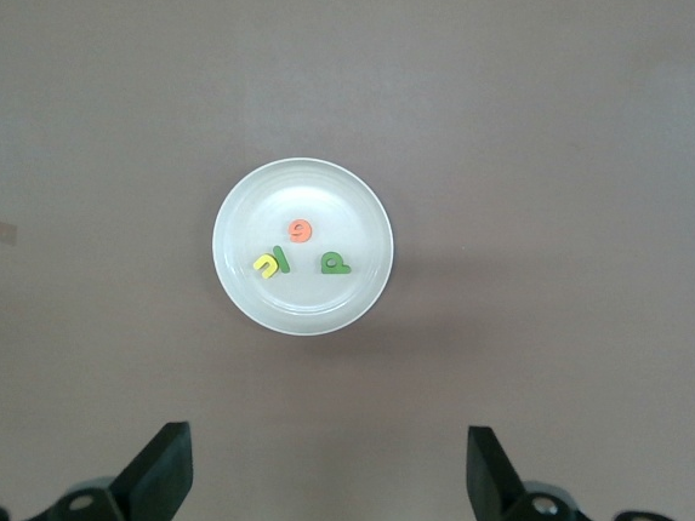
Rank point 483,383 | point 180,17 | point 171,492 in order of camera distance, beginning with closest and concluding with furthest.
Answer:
1. point 171,492
2. point 180,17
3. point 483,383

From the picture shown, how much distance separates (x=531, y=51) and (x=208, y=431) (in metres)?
0.58

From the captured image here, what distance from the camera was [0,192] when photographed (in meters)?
0.54

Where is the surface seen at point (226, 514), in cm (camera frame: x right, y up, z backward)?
(-15.6, -32.8, -60.4)

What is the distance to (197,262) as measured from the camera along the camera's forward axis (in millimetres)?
549

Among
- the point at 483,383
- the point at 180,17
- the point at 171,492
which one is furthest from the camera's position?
the point at 483,383

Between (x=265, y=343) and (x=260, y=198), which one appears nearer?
(x=260, y=198)

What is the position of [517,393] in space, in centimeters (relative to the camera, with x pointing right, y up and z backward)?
(21.0, -16.4, -56.9)

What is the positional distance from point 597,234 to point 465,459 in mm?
321

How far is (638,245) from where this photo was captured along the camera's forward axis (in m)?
0.54

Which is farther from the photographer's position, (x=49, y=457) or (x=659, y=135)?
(x=49, y=457)

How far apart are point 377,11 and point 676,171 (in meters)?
0.38

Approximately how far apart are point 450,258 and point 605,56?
278 millimetres

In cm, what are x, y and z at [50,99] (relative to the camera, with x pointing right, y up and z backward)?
(-32.3, 17.5, -52.0)

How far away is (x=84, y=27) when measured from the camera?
50.7cm

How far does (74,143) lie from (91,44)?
0.352ft

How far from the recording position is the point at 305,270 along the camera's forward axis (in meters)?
0.54

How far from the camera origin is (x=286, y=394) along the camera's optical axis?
57.5cm

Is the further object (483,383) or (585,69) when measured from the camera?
(483,383)

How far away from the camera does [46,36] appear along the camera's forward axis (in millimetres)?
509

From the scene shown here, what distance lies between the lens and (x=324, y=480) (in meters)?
0.59

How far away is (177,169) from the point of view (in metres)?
0.53

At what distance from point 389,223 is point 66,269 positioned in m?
0.38
